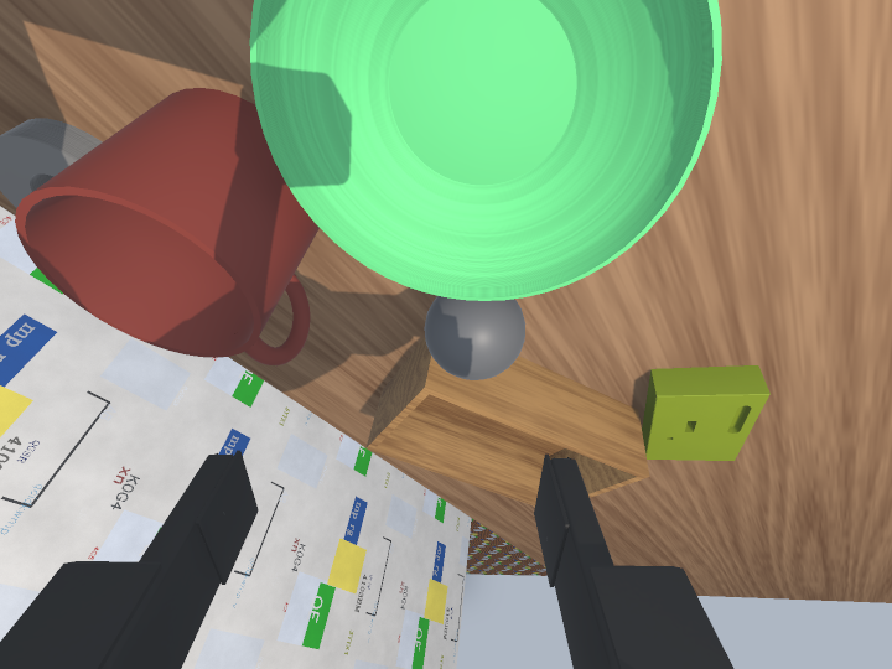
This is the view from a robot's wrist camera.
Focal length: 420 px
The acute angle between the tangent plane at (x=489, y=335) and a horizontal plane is 48 degrees.
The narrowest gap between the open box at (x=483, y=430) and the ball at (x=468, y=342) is 0.7 cm.
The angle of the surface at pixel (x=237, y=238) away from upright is 0 degrees.
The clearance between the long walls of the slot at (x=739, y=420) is 0.8 cm.
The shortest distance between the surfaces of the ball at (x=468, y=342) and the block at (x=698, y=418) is 10.4 cm.
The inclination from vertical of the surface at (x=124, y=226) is 0 degrees.
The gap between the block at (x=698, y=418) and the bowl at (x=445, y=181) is 13.7 cm.
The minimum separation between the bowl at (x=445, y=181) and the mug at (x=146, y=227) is 1.3 cm.
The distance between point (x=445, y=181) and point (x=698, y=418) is 23.1 cm.
